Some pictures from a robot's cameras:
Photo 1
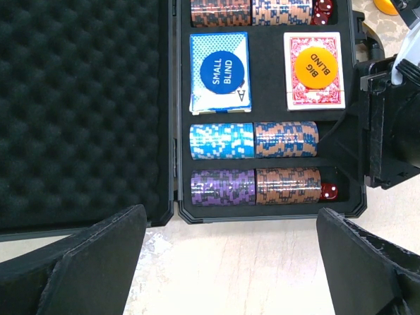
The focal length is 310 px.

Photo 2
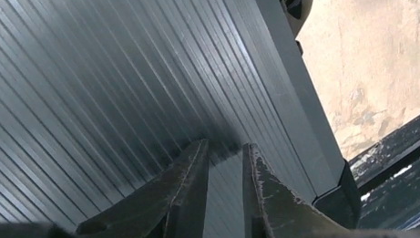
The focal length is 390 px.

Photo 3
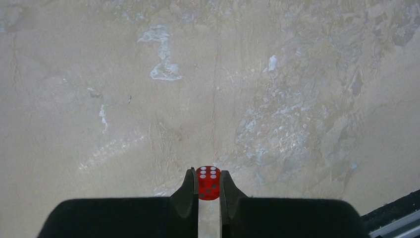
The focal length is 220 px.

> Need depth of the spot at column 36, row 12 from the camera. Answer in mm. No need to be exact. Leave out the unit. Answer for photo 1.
286
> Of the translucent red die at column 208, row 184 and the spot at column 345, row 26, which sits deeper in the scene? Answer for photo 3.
spot at column 345, row 26
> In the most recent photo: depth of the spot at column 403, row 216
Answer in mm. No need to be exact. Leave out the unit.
253
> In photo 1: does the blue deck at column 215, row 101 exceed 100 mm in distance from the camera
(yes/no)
Yes.
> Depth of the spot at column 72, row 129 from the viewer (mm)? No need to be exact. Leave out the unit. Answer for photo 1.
298
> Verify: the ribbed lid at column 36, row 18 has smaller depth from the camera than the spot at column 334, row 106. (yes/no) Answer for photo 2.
Yes.
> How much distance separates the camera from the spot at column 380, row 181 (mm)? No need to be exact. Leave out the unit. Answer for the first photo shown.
225
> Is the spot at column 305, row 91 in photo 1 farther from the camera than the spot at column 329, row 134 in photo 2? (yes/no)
Yes.
